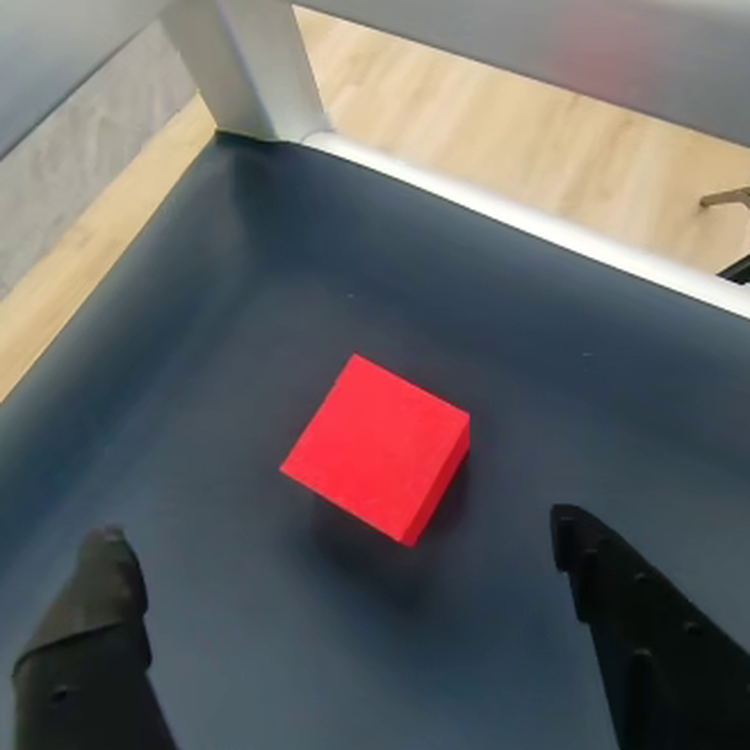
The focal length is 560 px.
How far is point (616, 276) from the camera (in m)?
0.166
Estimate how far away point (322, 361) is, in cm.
15.9
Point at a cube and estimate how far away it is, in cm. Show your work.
Position in the image: (377, 450)
Endpoints: (344, 511), (418, 388)
Span in pixels = √((418 − 344)² + (511 − 388)²) = 144 px
Real span ≈ 3.1 cm
Distance = focal length × real span ÷ span in pixels = 560 × 3.1 ÷ 144 = 12.1 cm
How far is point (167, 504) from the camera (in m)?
0.144
